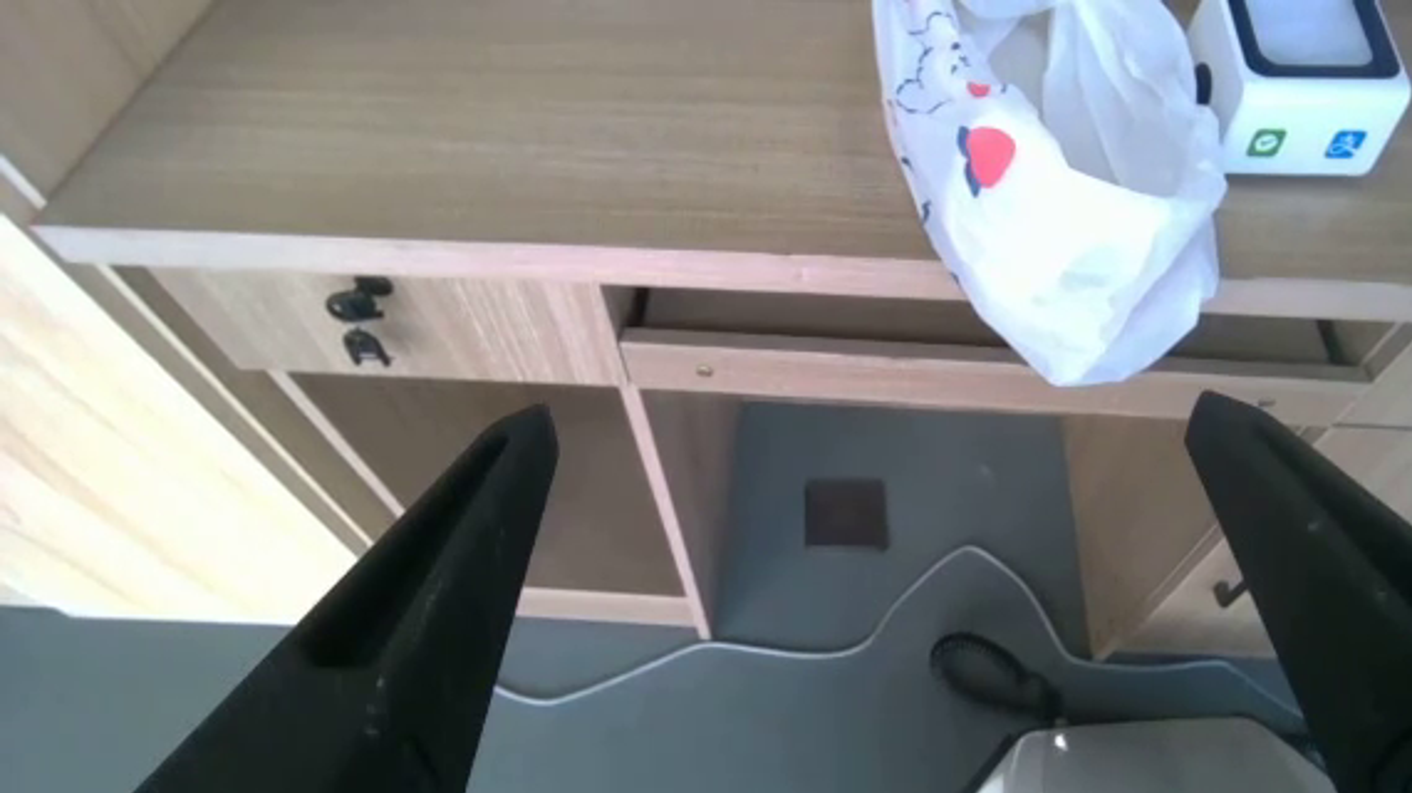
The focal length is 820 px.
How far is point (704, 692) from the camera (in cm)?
102.2
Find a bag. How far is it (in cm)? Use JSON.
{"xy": [1066, 201], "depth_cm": 33.1}
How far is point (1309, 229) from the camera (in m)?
0.46
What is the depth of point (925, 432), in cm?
121.7
